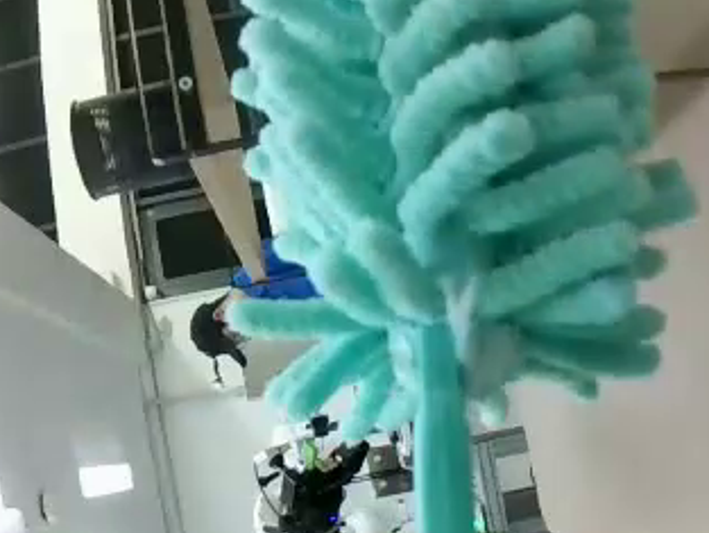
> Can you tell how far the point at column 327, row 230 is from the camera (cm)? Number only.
13.7
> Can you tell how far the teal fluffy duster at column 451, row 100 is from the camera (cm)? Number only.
12.4
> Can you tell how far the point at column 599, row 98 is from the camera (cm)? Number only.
12.8
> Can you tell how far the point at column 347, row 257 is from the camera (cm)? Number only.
13.4
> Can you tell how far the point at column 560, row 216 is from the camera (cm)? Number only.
12.9
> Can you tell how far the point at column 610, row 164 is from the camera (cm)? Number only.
12.6
